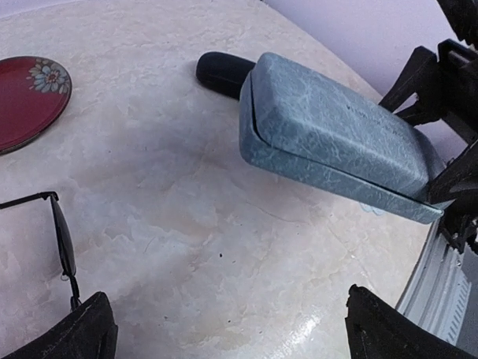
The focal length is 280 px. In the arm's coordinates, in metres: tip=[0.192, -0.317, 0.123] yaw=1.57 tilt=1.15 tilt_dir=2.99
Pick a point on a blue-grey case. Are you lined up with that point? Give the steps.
Blue-grey case: pixel (336, 139)
Going straight down, the gripper lands at: (180, 333)
Offset right in the picture ~ 0.039 m
Offset up in the picture ~ 0.063 m
Picture right, in the arm's axes = (cos(yaw), sin(yaw)) = (cos(1.57), sin(1.57)) = (0.001, 1.000)
Picture up, in the arm's axes = (-sin(yaw), cos(yaw)) = (-1.000, 0.001)
Move = offset right * picture right + offset up * picture up = 0.039 * (0.001, 1.000) + 0.063 * (-1.000, 0.001) = (-0.063, 0.039) m
New position = tip + move = (0.192, -0.317) + (-0.063, 0.039) = (0.129, -0.278) m
Distance to move = sqrt((-0.063)**2 + 0.039**2) = 0.074 m
Lined up (within 0.02 m)? 0.074 >= 0.02, so no
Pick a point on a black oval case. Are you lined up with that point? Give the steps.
Black oval case: pixel (222, 72)
Going straight down, the gripper lands at: (180, 333)
Offset right in the picture ~ 0.024 m
Offset up in the picture ~ 0.293 m
Picture right, in the arm's axes = (cos(yaw), sin(yaw)) = (cos(1.57), sin(1.57)) = (0.001, 1.000)
Picture up, in the arm's axes = (-sin(yaw), cos(yaw)) = (-1.000, 0.001)
Move = offset right * picture right + offset up * picture up = 0.024 * (0.001, 1.000) + 0.293 * (-1.000, 0.001) = (-0.293, 0.024) m
New position = tip + move = (0.192, -0.317) + (-0.293, 0.024) = (-0.101, -0.293) m
Distance to move = sqrt((-0.293)**2 + 0.024**2) = 0.294 m
Lined up (within 0.02 m)? 0.294 >= 0.02, so no
